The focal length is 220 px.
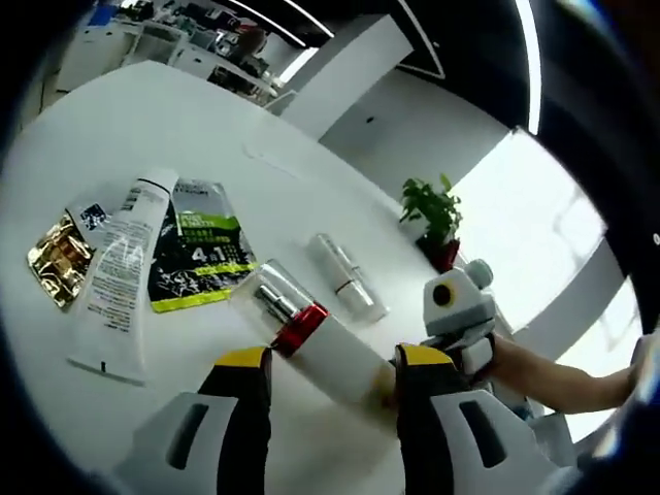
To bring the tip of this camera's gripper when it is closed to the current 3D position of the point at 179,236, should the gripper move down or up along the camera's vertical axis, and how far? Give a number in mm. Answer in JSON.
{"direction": "up", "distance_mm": 61}

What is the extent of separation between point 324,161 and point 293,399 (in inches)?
33.18

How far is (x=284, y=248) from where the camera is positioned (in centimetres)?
27.7

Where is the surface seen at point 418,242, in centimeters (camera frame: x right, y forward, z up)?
(44.6, 111.3, 2.8)

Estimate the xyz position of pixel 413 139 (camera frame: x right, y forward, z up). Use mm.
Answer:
(1080, 2625, 1496)

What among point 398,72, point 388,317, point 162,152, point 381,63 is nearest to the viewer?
point 162,152

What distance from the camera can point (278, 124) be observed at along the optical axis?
77.1 centimetres

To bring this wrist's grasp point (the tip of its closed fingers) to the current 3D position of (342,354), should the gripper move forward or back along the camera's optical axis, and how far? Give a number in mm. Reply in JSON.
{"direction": "back", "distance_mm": 20}

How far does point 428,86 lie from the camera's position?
249.9 cm

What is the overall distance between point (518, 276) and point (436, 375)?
2612mm

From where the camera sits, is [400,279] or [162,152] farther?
[400,279]

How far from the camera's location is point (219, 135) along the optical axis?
1.153ft

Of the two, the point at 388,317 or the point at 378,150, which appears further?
the point at 378,150

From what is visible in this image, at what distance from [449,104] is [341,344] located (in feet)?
11.393

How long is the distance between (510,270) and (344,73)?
3.077 m

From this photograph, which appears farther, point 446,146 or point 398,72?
point 398,72

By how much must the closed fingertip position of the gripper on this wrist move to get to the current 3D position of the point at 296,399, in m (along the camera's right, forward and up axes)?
(-0.029, 0.022, -0.074)

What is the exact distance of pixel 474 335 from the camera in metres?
0.145

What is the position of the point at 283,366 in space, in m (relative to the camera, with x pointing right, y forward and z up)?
(-0.044, 0.162, -0.100)

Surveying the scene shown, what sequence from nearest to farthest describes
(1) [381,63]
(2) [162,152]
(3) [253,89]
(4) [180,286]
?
(4) [180,286]
(2) [162,152]
(1) [381,63]
(3) [253,89]

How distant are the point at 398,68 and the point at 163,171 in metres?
4.296

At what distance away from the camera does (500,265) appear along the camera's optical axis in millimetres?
1903

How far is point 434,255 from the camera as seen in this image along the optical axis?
41.96 inches

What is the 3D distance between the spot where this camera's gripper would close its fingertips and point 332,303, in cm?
14.8

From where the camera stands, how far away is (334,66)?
6.583ft

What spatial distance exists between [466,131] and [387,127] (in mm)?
1189

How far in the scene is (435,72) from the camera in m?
2.343
